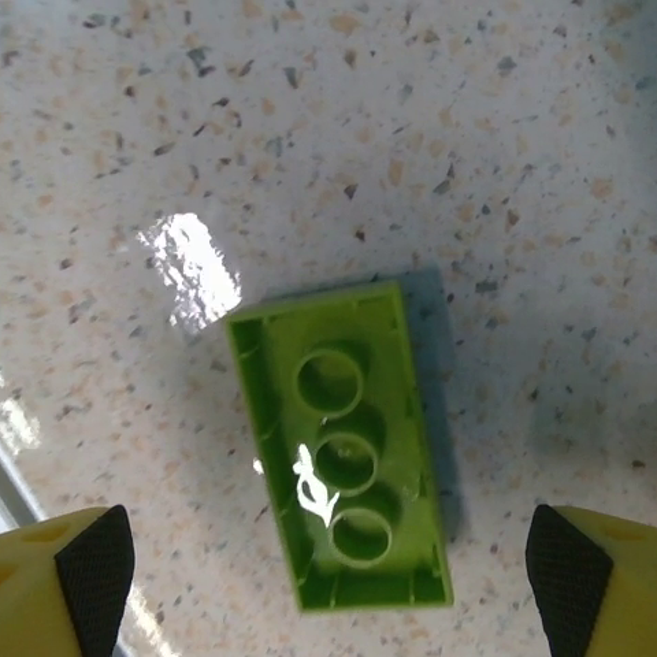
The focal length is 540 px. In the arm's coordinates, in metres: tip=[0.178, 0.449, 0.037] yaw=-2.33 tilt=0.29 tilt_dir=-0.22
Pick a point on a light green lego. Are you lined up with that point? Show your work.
Light green lego: pixel (338, 464)
Where the gripper would land: (336, 502)
Error right in the picture ≈ -0.001 m
Error up in the picture ≈ 0.006 m
Picture right, in the arm's axes = (cos(yaw), sin(yaw)) = (cos(-2.33), sin(-2.33)) = (-0.688, -0.725)
Picture up, in the arm's axes = (-sin(yaw), cos(yaw)) = (0.725, -0.688)
Move = error right × picture right + error up × picture up = -0.001 × (-0.688, -0.725) + 0.006 × (0.725, -0.688) = (0.005, -0.003) m
Target = tip + move = (0.178, 0.449) + (0.005, -0.003) = (0.183, 0.446) m
Distance to move = √(0.005² + (-0.003)²) = 0.006 m
Lined up (within 0.02 m)? 0.006 < 0.02, so yes
